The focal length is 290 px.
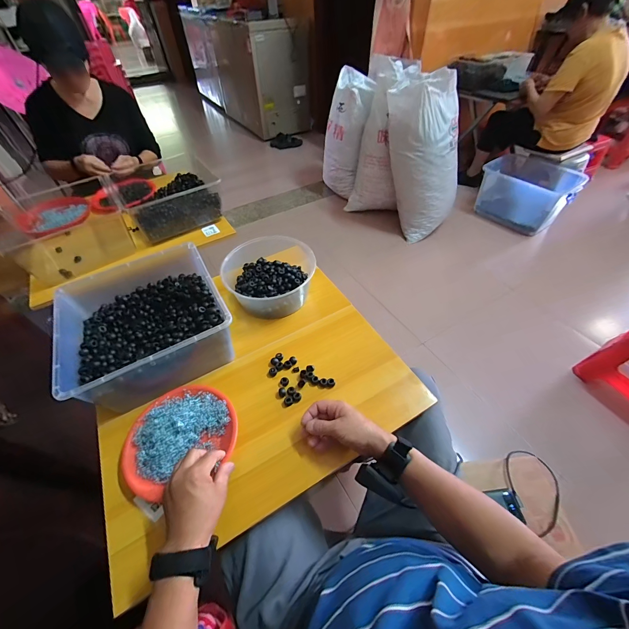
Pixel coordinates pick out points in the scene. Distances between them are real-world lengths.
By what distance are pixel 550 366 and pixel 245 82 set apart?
2.669 meters

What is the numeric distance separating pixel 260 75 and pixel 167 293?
7.108 feet

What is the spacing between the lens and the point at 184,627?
331 millimetres

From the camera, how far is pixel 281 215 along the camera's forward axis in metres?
1.796

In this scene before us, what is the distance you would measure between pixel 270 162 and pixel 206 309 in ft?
6.811

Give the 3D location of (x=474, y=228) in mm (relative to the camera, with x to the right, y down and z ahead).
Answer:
(843, -455, 1538)

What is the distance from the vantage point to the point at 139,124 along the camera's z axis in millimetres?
1241

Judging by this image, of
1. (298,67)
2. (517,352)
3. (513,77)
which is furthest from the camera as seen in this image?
(298,67)

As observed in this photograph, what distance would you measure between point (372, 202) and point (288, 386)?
1.367 metres

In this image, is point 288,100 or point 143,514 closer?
point 143,514

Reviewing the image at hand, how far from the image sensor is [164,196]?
1.044 m

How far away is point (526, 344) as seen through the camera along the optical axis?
114.2cm

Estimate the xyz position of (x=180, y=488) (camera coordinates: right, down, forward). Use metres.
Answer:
(-0.185, 0.240, 0.403)

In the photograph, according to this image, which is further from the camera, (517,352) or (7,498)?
(517,352)

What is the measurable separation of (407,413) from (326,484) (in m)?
0.482

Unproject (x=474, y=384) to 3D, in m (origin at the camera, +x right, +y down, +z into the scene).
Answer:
(0.587, 0.258, 1.071)

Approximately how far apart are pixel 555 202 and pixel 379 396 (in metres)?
1.453

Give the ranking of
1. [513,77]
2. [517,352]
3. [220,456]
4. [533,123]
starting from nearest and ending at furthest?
[220,456] < [517,352] < [533,123] < [513,77]

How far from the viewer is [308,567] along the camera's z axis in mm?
459

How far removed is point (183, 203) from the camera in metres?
1.033

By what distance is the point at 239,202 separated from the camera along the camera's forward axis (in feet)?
6.767

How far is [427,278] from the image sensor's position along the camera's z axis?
148.9 cm

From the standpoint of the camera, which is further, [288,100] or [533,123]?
[288,100]
